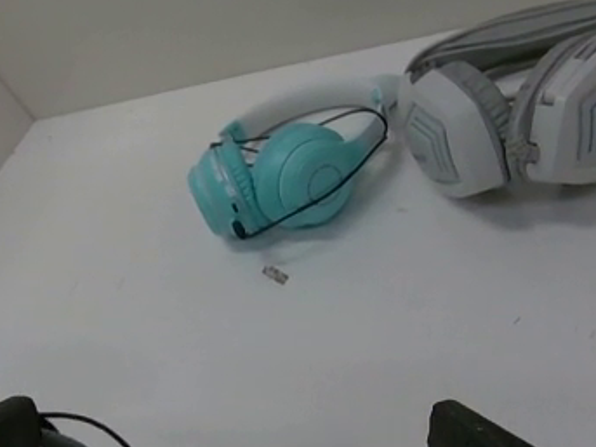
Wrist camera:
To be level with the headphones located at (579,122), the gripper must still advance 28.1 cm.
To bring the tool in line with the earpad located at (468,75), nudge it right.
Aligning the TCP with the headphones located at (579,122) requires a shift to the right.
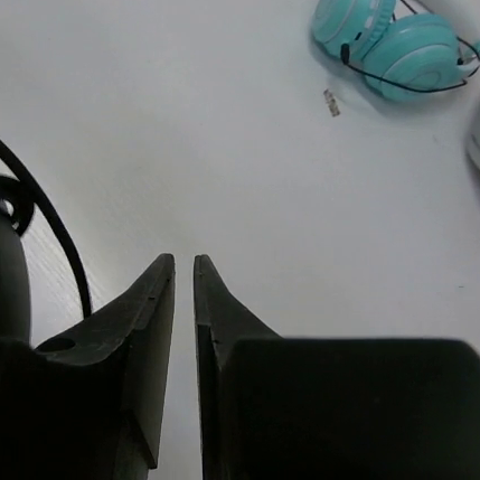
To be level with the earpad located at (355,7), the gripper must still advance 31.2 cm.
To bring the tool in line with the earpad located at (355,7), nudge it right.
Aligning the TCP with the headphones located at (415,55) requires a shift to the right.
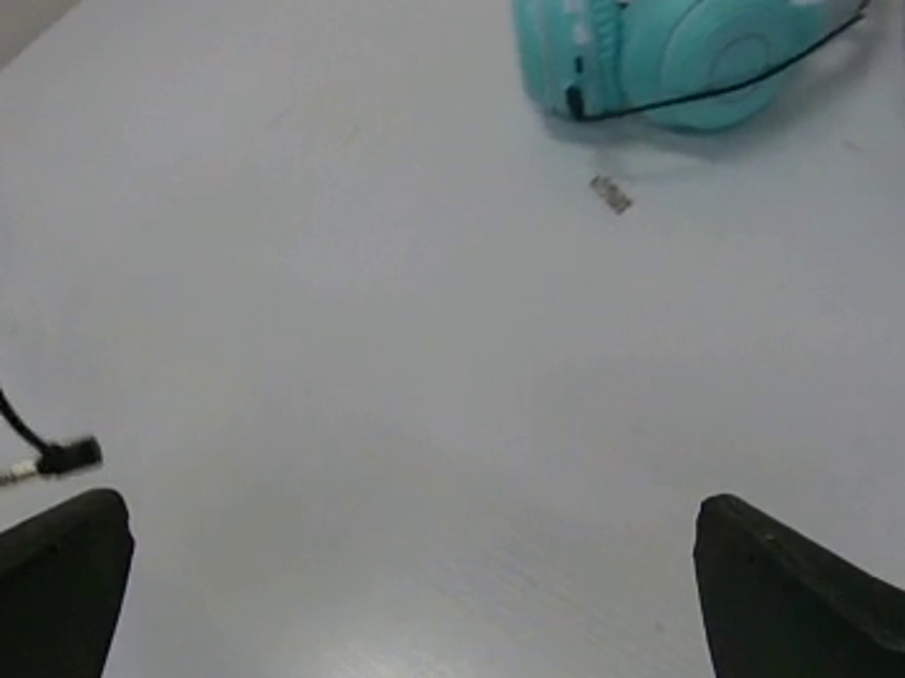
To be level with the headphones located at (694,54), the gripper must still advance 32.7 cm.
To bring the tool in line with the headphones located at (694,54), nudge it right.
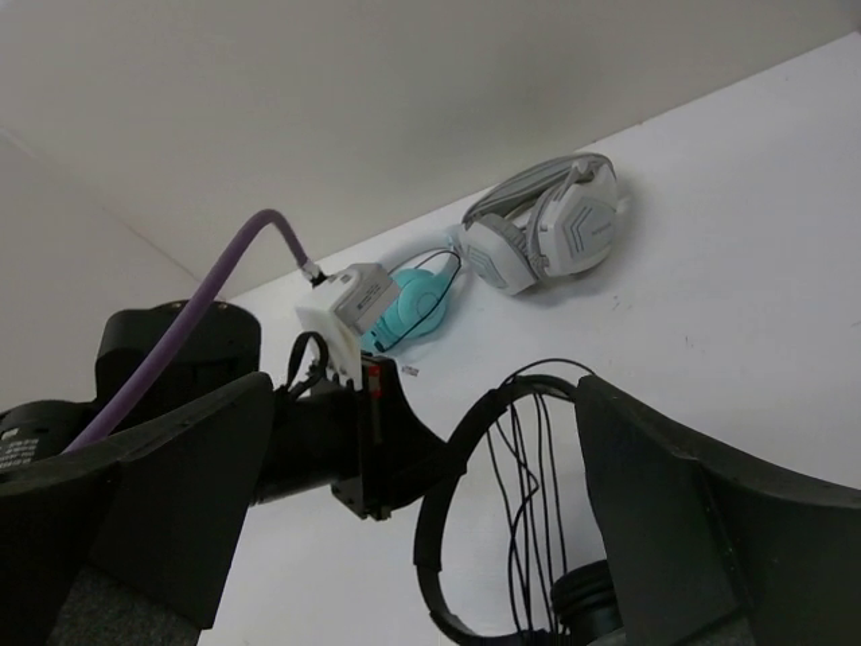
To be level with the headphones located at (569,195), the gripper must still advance 35.5 cm.
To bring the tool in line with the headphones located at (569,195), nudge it right.
